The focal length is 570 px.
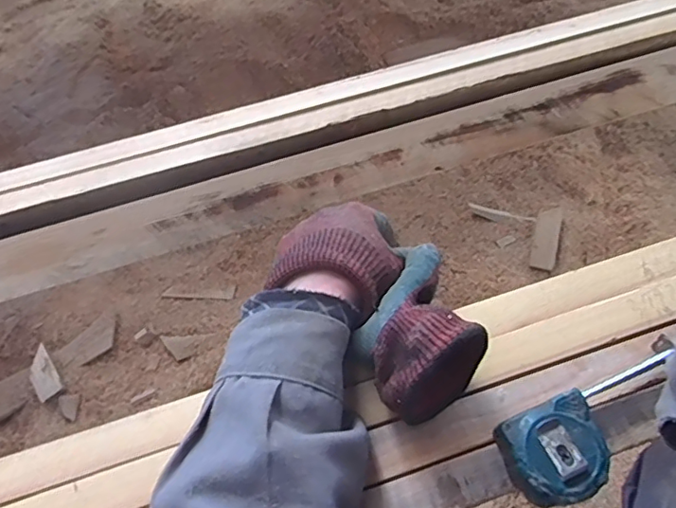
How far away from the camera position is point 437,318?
0.362 meters

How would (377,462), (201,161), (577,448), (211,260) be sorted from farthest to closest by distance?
(211,260)
(201,161)
(377,462)
(577,448)

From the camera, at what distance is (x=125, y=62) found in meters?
1.297

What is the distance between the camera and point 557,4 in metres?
1.288

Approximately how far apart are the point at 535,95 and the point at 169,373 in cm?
68.9

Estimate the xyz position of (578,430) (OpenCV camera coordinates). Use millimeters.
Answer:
(154, 113, 364)

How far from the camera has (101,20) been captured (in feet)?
4.481

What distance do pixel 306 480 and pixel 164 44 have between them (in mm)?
1222

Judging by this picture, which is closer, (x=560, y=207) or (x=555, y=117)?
(x=555, y=117)

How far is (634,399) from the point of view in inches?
15.92

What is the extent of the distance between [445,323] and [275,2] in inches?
48.21

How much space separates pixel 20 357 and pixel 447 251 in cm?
76.2

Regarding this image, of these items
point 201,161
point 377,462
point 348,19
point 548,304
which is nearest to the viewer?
point 377,462

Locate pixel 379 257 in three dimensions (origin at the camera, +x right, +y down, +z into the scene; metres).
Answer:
(0.031, 0.003, 0.433)

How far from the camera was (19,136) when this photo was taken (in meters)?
1.165

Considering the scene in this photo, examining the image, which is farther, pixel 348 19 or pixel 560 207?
pixel 348 19

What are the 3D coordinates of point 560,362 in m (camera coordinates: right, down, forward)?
(0.165, 0.081, 0.424)

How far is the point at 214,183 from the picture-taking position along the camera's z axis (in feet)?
1.679

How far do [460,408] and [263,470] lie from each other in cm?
16.4

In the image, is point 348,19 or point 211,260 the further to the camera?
point 348,19

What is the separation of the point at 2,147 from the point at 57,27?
0.395 m

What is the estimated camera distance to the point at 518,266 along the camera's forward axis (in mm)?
1034

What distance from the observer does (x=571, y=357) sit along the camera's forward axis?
427mm
